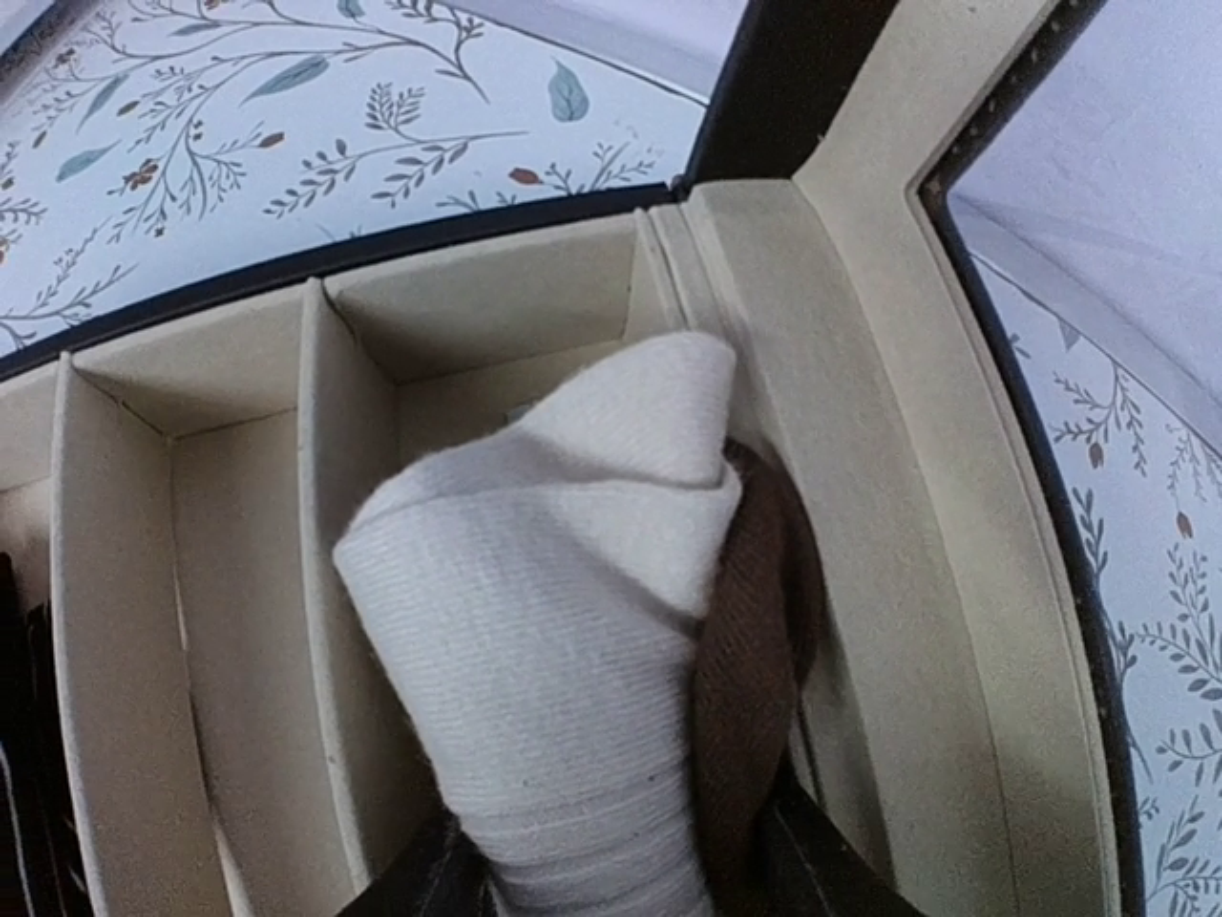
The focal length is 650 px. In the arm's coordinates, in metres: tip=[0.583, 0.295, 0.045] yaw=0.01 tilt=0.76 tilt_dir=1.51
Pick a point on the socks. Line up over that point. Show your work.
Socks: pixel (554, 631)
Spot straight below the gripper: (622, 787)
Gap right in the image ~ -0.009 m
Gap up in the image ~ 0.023 m
Image right, in the arm's axes = (cos(yaw), sin(yaw)) = (cos(0.01), sin(0.01)) = (1.000, 0.010)
Image up, in the arm's axes = (-sin(yaw), cos(yaw)) = (-0.010, 1.000)
Move = gap right * image right + gap up * image up = -0.009 * (1.000, 0.010) + 0.023 * (-0.010, 1.000) = (-0.009, 0.023) m
Target = tip + move = (0.583, 0.295) + (-0.009, 0.023) = (0.574, 0.318) m
Distance to move = sqrt((-0.009)**2 + 0.023**2) = 0.025 m
Lined up to begin with (within 0.02 m)? 0.025 >= 0.02, so no
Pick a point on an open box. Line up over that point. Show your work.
Open box: pixel (860, 478)
Spot straight below the gripper: (622, 787)
Gap right in the image ~ 0.035 m
Gap up in the image ~ 0.045 m
Image right, in the arm's axes = (cos(yaw), sin(yaw)) = (cos(0.01), sin(0.01)) = (1.000, 0.010)
Image up, in the arm's axes = (-sin(yaw), cos(yaw)) = (-0.010, 1.000)
Move = gap right * image right + gap up * image up = 0.035 * (1.000, 0.010) + 0.045 * (-0.010, 1.000) = (0.035, 0.045) m
Target = tip + move = (0.583, 0.295) + (0.035, 0.045) = (0.618, 0.340) m
Distance to move = sqrt(0.035**2 + 0.045**2) = 0.057 m
Lined up to begin with (within 0.02 m)? 0.057 >= 0.02, so no
